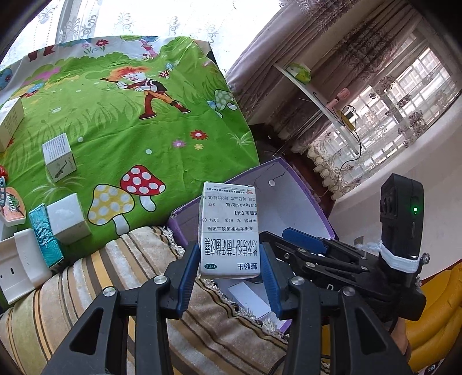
Would the white printed box located at (228, 240) go between two walls 0.7 inches apart? Reply YES or NO. Answer: NO
depth of the green cartoon-print cloth located at (150, 116)
Reply in plain English. Answer: The depth of the green cartoon-print cloth located at (150, 116) is 11.2 inches.
I want to know how far the white printed box located at (228, 240) is from the camera. Reply in plain English. Answer: The range from the camera to the white printed box located at (228, 240) is 4.5 inches.
Give me the direct distance from the white printed box located at (228, 240) to the green cartoon-print cloth located at (150, 116). Reply in plain English. Answer: From the white printed box located at (228, 240) to the green cartoon-print cloth located at (150, 116) it is 11.4 inches.
